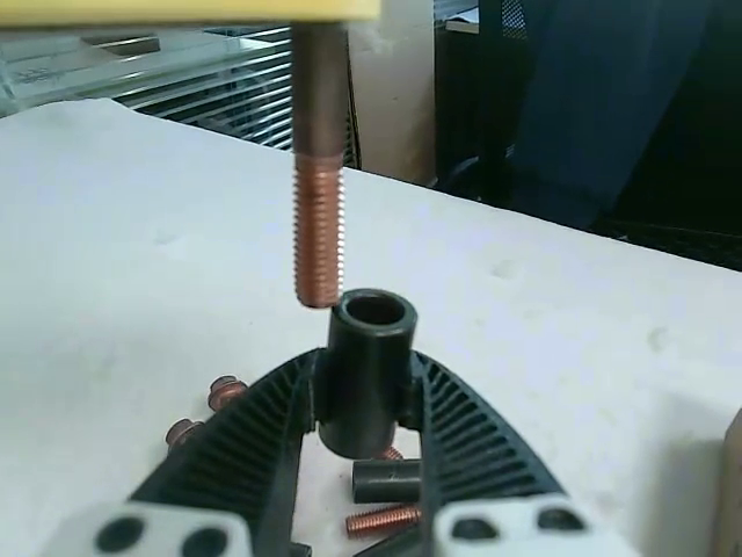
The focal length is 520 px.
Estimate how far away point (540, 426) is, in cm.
25.5
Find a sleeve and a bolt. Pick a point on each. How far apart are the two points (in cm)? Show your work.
Sleeve: pixel (369, 330), depth ~ 11.4 cm
Bolt: pixel (318, 221), depth ~ 9.8 cm
Offset across the image ~ 2.4 cm
Depth offset = 11.4 - 9.8 = 1.6 cm
Distance = sqrt(offset across the image**2 + depth offset**2) = sqrt(2.4**2 + 1.6**2) = 2.9 cm
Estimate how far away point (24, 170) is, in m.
0.51
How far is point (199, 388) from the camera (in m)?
0.27
